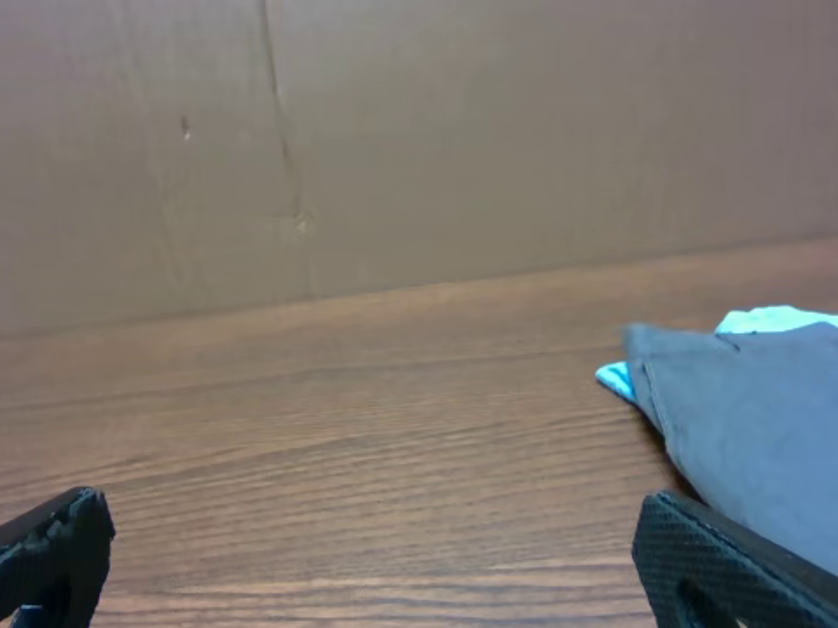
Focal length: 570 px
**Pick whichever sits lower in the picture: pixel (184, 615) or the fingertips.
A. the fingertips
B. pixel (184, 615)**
B

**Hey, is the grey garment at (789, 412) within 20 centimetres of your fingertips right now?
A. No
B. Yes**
A

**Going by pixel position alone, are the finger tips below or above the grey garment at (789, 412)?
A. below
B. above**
A

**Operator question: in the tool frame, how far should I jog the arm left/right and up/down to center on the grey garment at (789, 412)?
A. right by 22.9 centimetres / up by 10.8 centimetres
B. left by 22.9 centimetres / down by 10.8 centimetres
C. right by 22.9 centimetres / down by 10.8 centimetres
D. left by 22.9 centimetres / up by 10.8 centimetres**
C

